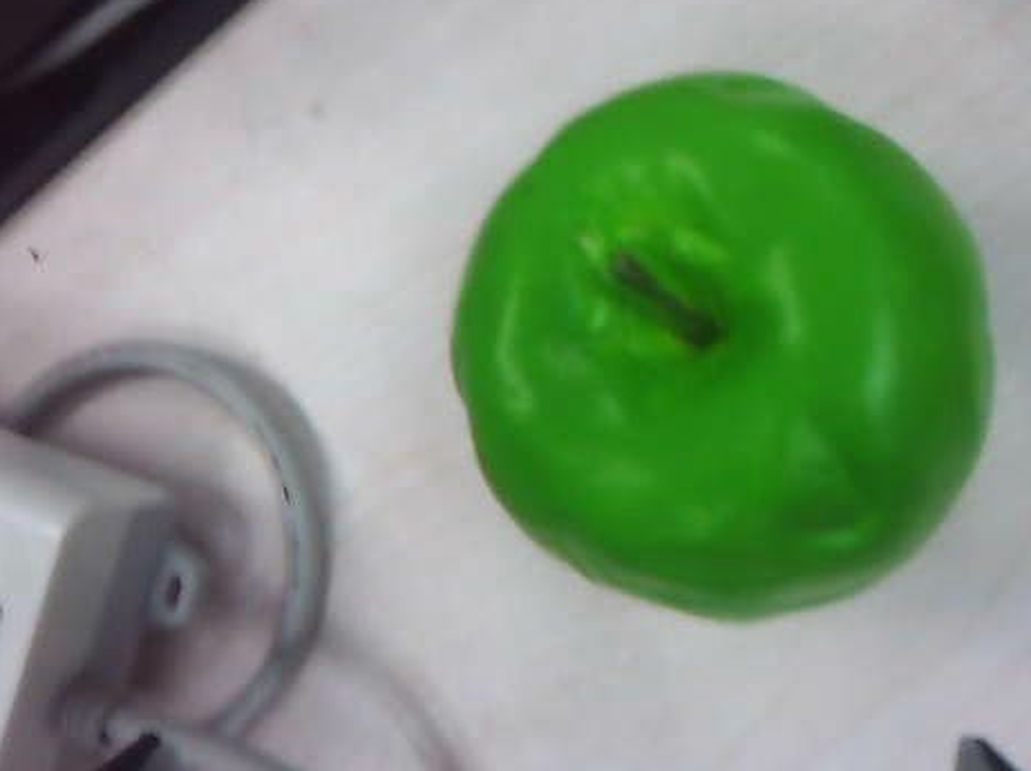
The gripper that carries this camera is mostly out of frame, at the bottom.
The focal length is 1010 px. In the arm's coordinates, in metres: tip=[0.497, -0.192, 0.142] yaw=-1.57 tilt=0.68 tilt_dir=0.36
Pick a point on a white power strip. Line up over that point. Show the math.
White power strip: pixel (54, 557)
Spot straight below the gripper: (754, 616)
Gap right in the image ~ -0.114 m
Gap up in the image ~ 0.009 m
Image right, in the arm's axes = (cos(yaw), sin(yaw)) = (cos(-1.57), sin(-1.57)) = (0.001, -1.000)
Image up, in the arm's axes = (-sin(yaw), cos(yaw)) = (1.000, 0.001)
Move = gap right * image right + gap up * image up = -0.114 * (0.001, -1.000) + 0.009 * (1.000, 0.001) = (0.009, 0.114) m
New position = tip + move = (0.497, -0.192) + (0.009, 0.114) = (0.506, -0.078) m
Length of the move = sqrt(0.009**2 + 0.114**2) = 0.114 m
Lined up to begin with (within 0.02 m)? 0.114 >= 0.02, so no
